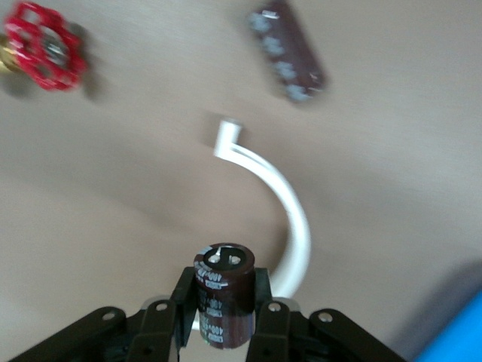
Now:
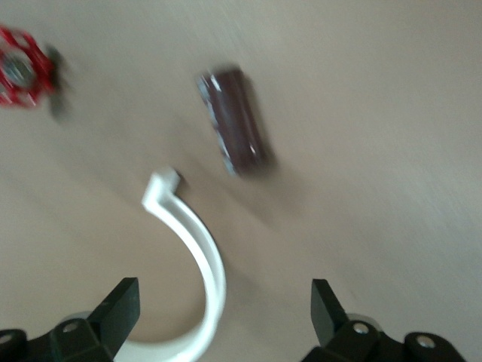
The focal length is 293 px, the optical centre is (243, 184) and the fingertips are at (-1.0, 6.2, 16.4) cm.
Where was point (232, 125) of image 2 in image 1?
[292, 52]
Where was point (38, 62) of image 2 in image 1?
[68, 39]
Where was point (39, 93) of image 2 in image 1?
[76, 72]
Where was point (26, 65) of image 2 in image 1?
[59, 42]
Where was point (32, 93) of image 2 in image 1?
[70, 72]
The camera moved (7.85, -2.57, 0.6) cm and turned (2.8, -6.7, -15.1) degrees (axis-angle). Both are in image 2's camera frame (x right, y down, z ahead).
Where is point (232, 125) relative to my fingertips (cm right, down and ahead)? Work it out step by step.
Same point in image 1: (292, 52)
Lens distortion: small
Without the rotation = (292, 52) rotated by (-2.8, 6.7, 15.1) degrees = (358, 87)
Shift in x = 358 − 232 = 126 px
Pixels from centre = 358 − 243 = 115 px
Depth = (focal length × move right − pixels from centre × move ahead) ÷ shift = (293 × 7.85 − 115 × 0.6) ÷ 126 = (2300.05 − 69) ÷ 126 = 2231.05 ÷ 126 = 17.7 cm
Right of the camera = (x − centre x) × depth ÷ focal length = (232 − 243) × 17.7 ÷ 293 = -0.7 cm
Down from the camera = (y − centre y) × depth ÷ focal length = (125 − 184) × 17.7 ÷ 293 = -3.6 cm
Offset = (right, down, depth) − fingertips = (-0.7, -3.6, 17.7) − (-1.0, 6.2, 16.4) = (0.3, -9.8, 1.3) cm
Between the fingers? no
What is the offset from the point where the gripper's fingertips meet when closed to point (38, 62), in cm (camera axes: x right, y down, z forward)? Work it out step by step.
Same point in image 1: (68, 39)
Lens distortion: small
Without the rotation = (68, 39) rotated by (-2.8, 6.7, 15.1) degrees = (153, 30)
Shift in x = 153 − 38 = 115 px
Pixels from centre = 153 − 243 = -90 px
Depth = (focal length × move right − pixels from centre × move ahead) ÷ shift = (293 × 7.85 − (-90) × 0.6) ÷ 115 = (2300.05 − (-54)) ÷ 115 = 2354.05 ÷ 115 = 20.5 cm
Right of the camera ≈ -14.5 cm
Down from the camera ≈ -8.6 cm
Offset = (right, down, depth) − fingertips = (-14.5, -8.6, 20.5) − (-1.0, 6.2, 16.4) = (-13.5, -14.8, 4.1) cm
Between the fingers? no
